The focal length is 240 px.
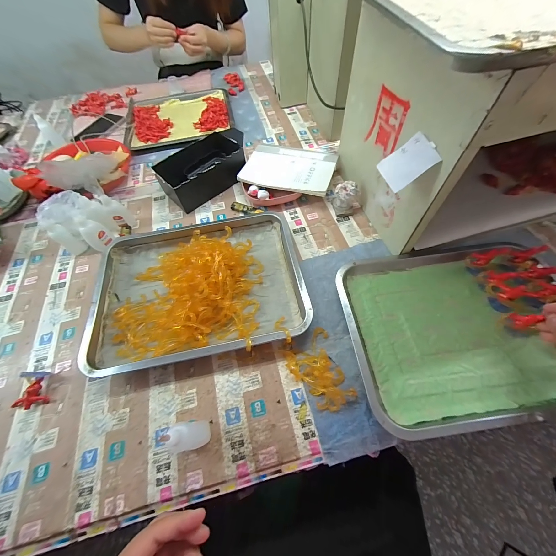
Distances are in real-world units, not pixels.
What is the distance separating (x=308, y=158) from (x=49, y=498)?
68.5 centimetres

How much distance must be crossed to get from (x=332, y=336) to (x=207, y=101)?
0.802 metres

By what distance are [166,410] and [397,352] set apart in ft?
1.120

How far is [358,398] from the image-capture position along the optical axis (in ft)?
1.075

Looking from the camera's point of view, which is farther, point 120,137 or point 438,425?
point 120,137

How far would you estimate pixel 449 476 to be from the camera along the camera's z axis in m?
0.801

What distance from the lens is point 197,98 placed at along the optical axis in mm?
751

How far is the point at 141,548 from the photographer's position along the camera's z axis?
0.689 ft

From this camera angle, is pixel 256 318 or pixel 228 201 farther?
pixel 228 201

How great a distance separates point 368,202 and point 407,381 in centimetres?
32.8

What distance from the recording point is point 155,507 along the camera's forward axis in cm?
28.9

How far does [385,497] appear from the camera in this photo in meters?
0.384

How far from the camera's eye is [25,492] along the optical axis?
297 mm

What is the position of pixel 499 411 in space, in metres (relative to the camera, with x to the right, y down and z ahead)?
(0.278, 0.167, 0.301)

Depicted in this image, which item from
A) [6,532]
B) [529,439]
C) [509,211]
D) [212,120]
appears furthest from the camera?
[529,439]

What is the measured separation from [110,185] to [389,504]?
828mm

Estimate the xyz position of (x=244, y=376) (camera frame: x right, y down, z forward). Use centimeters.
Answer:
(-4.9, 14.5, 35.3)

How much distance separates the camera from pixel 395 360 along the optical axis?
346 mm

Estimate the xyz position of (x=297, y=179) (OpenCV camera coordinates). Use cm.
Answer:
(4.1, -20.8, 50.7)

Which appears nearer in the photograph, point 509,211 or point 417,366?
point 417,366

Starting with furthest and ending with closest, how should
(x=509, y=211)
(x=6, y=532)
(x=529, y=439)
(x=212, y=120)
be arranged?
(x=529, y=439)
(x=212, y=120)
(x=509, y=211)
(x=6, y=532)

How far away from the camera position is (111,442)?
0.321 meters

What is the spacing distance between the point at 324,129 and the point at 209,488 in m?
0.781
